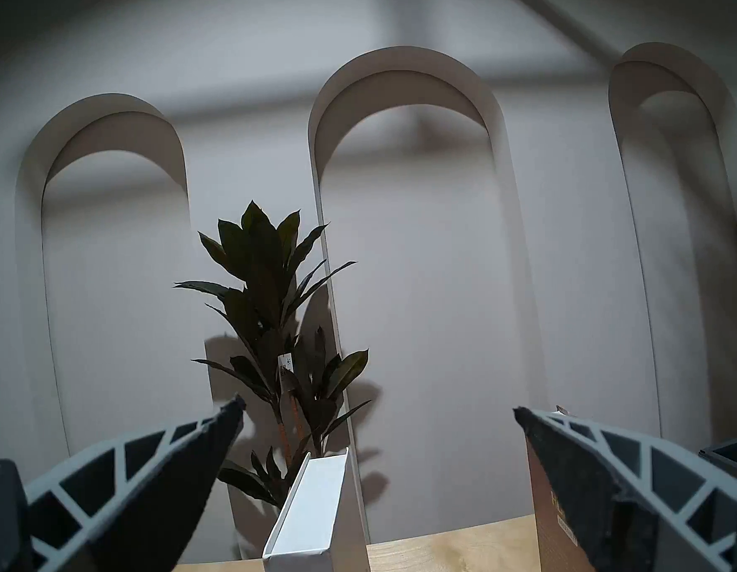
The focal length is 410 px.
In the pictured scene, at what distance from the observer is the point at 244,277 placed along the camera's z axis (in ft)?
4.061

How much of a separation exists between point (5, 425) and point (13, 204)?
0.924 m

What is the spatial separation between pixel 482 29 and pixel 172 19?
131.5 centimetres

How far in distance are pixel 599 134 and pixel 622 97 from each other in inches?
17.91

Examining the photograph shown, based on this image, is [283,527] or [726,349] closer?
[283,527]

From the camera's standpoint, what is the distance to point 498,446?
169.4 centimetres

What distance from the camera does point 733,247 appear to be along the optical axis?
177.1 cm

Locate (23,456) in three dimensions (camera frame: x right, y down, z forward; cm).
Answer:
(-144.7, 69.5, 146.3)

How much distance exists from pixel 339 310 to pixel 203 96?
3.345ft

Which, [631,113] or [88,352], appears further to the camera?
[631,113]

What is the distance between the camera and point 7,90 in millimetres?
1564

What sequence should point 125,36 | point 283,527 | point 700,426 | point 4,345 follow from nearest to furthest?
1. point 283,527
2. point 4,345
3. point 125,36
4. point 700,426

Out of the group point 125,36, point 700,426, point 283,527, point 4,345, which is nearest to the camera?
point 283,527

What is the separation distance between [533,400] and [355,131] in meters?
1.404

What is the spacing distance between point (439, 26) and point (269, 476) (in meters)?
1.868

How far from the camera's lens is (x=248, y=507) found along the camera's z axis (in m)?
1.481

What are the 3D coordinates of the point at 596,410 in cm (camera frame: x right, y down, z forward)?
(91.7, 49.8, 151.9)

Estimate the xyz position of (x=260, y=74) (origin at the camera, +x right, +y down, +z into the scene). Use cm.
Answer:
(-43.6, -84.7, 159.2)

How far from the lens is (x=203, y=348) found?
168.0 cm

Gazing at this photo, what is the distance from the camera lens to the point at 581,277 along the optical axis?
155.7 centimetres

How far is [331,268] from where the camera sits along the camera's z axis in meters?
1.745

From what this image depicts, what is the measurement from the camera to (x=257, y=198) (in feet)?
5.103
